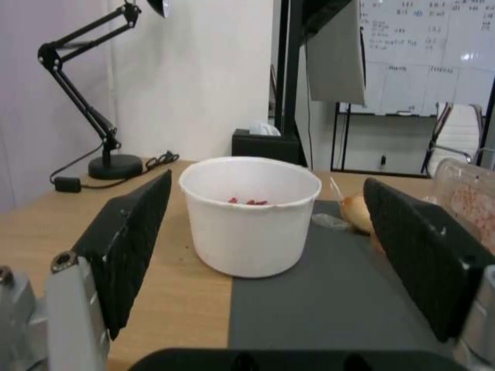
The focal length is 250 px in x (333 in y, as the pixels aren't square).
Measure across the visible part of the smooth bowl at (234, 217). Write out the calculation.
True size: about 17.8 cm
Opposite edges: (188, 217), (310, 217)
Size in pixels = 310 - 188 = 122 px
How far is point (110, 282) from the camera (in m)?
0.078
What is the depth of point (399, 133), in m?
2.959
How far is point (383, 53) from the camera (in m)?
2.586
